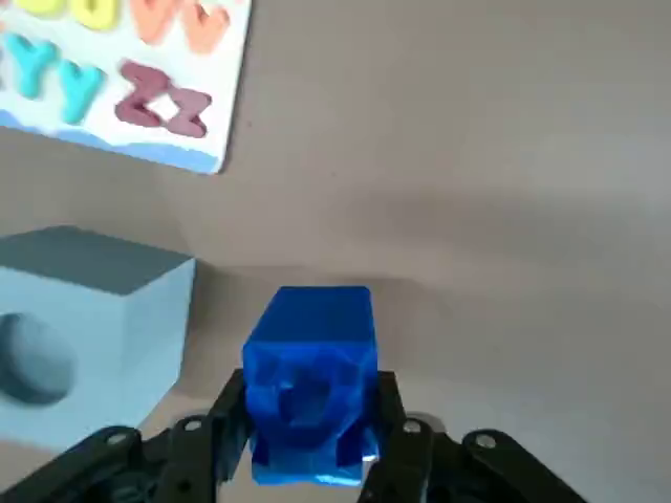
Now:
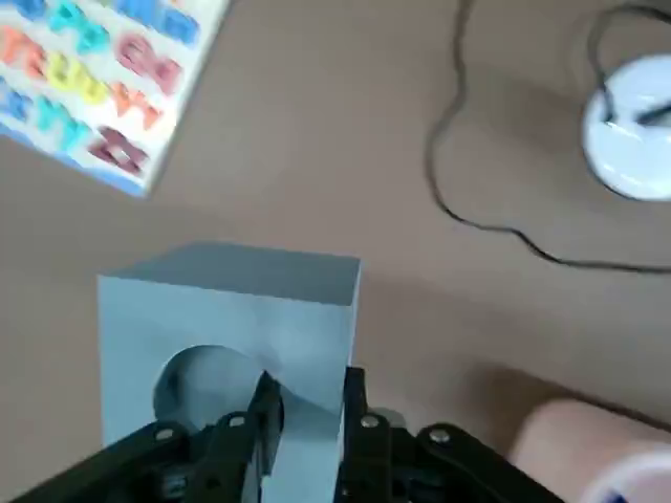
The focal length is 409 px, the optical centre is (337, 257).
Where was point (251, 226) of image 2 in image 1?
[411, 186]
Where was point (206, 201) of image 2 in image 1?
[327, 159]
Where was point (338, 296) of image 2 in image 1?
moved
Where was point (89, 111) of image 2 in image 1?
[98, 43]
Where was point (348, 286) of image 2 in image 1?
moved
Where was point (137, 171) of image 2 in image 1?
[203, 131]
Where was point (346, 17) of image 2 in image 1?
out of view
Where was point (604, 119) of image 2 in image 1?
out of view
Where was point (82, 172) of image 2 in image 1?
[113, 154]
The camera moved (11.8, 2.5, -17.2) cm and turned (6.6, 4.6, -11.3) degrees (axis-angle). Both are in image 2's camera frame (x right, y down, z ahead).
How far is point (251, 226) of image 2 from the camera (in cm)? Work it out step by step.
In image 1: (411, 186)
Lens distortion: small
Without the rotation = (411, 186) rotated by (-6.6, -4.6, 11.3) degrees = (385, 246)
Disparity in x = 385 - 251 = 134 px
Pixels from centre = 385 - 337 = 48 px
Depth = (focal length × move right - pixels from centre × move ahead) / disparity = (409 × 11.8 - 48 × (-17.2)) / 134 = (4826.2 - (-825.6)) / 134 = 5651.8 / 134 = 42.2 cm
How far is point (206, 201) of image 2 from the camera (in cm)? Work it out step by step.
In image 1: (327, 159)
Lens distortion: small
Without the rotation = (327, 159) rotated by (-6.6, -4.6, 11.3) degrees = (309, 204)
Disparity in x = 309 - 206 = 103 px
Pixels from centre = 309 - 337 = -28 px
Depth = (focal length × move right - pixels from centre × move ahead) / disparity = (409 × 11.8 - (-28) × (-17.2)) / 103 = (4826.2 - 481.6) / 103 = 4344.6 / 103 = 42.2 cm
